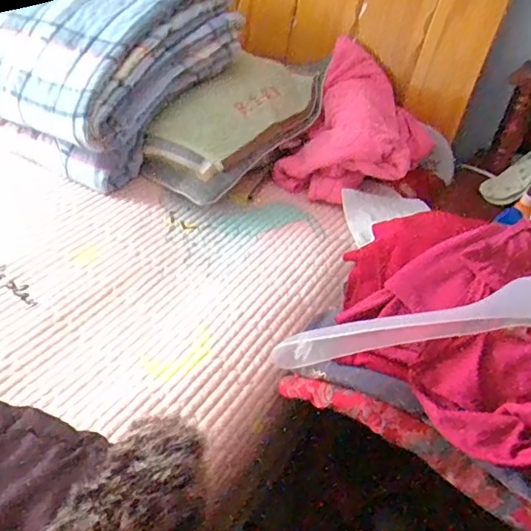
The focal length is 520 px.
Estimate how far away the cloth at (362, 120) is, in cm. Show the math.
Edge pixels: (360, 44), (286, 190)
Physical size ~ 25.0 cm
Size in pixels = sqrt((360 - 286)**2 + (190 - 44)**2) = 164 px
Distance from the camera = focal length * physical size / size in pixels = 520 * 25.0 / 164 = 79.3 cm
